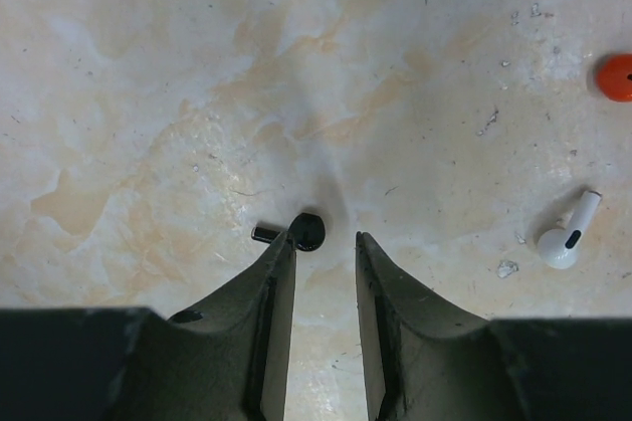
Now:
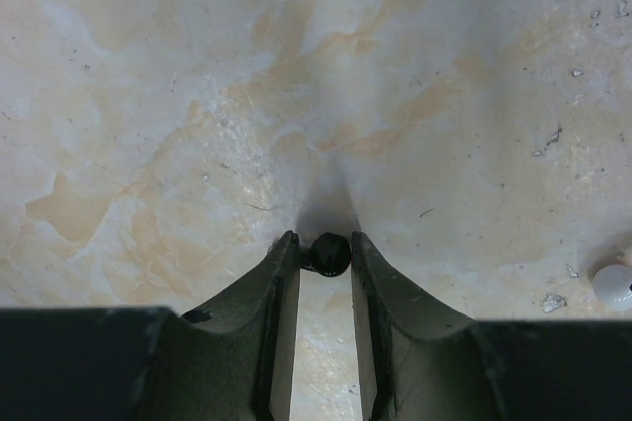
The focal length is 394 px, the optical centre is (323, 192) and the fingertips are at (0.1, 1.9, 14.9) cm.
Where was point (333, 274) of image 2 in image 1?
[310, 248]
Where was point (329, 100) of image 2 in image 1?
[301, 94]
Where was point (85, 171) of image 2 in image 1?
[87, 167]
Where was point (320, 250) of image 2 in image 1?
[297, 228]
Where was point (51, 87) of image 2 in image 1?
[57, 93]
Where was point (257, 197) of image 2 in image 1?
[242, 184]
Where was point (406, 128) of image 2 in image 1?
[368, 115]
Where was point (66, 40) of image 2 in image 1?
[72, 50]
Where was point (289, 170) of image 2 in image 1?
[270, 158]
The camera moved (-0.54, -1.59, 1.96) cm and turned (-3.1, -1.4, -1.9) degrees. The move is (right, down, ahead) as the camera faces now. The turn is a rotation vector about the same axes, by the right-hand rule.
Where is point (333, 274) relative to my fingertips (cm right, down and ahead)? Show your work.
Match in image 1: (310, 248)
Lens distortion: small
Corrected for the turn = (310, 248) rotated by (3.1, 1.4, 1.9) degrees = (318, 226)
Parallax in y = 226 − 274 = -48 px
Pixels from centre = 226 − 192 = 34 px
Depth = (focal length × move down − pixels from centre × move ahead) ÷ parallax = (394 × (-1.59) − 34 × 1.96) ÷ (-48) = (-626.46 − 66.64) ÷ (-48) = -693.1 ÷ (-48) = 14.4 cm
Right of the camera = (x − centre x) × depth ÷ focal length = (333 − 323) × 14.4 ÷ 394 = 0.4 cm
Down from the camera = (y − centre y) × depth ÷ focal length = (274 − 192) × 14.4 ÷ 394 = 3.0 cm
Offset = (right, down, depth) − fingertips = (0.4, 3.0, 14.4) − (0.1, 1.9, 14.9) = (0.3, 1.1, -0.5) cm
Between the fingers? yes
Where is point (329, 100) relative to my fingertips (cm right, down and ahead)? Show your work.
Match in image 1: (301, 94)
Lens distortion: small
Corrected for the turn = (301, 94) rotated by (3.1, 1.4, 1.9) degrees = (314, 71)
Parallax in y = 71 − 100 = -29 px
Pixels from centre = 71 − 192 = -121 px
Depth = (focal length × move down − pixels from centre × move ahead) ÷ parallax = (394 × (-1.59) − (-121) × 1.96) ÷ (-29) = (-626.46 − (-237.16)) ÷ (-29) = -389.3 ÷ (-29) = 13.4 cm
Right of the camera = (x − centre x) × depth ÷ focal length = (329 − 323) × 13.4 ÷ 394 = 0.2 cm
Down from the camera = (y − centre y) × depth ÷ focal length = (100 − 192) × 13.4 ÷ 394 = -3.1 cm
Offset = (right, down, depth) − fingertips = (0.2, -3.1, 13.4) − (0.1, 1.9, 14.9) = (0.1, -5.0, -1.5) cm
Between the fingers? no
